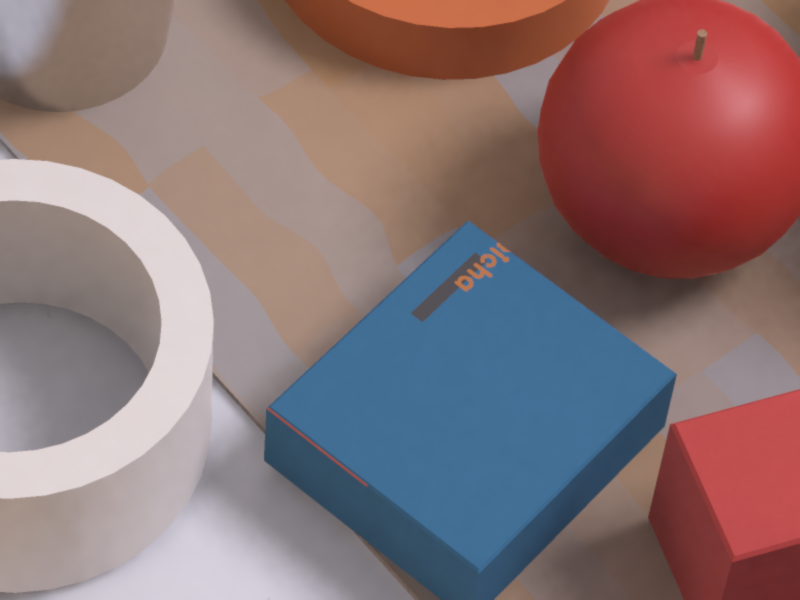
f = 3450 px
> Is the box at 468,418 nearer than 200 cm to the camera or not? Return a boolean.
true
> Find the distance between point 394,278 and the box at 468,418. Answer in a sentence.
The vector from point 394,278 to the box at 468,418 has a length of 7.0 cm.
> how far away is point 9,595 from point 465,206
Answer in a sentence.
The distance separating point 465,206 and point 9,595 is roughly 17.2 cm.
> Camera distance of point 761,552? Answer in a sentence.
The picture puts point 761,552 at a depth of 84.9 cm.
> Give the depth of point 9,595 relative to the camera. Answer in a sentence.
The depth of point 9,595 is 88.7 cm.
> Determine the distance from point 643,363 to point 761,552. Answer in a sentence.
In the real scene, point 643,363 and point 761,552 are separated by 7.4 cm, point to point.
